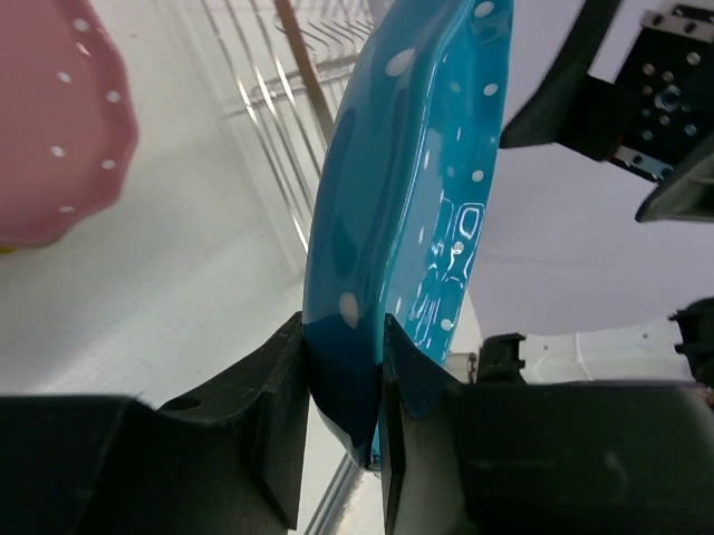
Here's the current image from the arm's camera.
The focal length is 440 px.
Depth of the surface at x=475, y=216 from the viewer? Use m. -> The depth is 0.257 m.
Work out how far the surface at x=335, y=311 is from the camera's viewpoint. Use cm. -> 11.8 cm, roughly.
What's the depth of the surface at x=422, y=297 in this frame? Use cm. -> 23.3 cm or so.
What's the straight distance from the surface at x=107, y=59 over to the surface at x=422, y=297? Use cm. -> They're about 23.3 cm apart.
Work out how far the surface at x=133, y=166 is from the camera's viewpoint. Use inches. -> The surface at x=133, y=166 sits about 12.3 in away.
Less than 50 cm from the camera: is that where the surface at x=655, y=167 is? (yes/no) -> yes
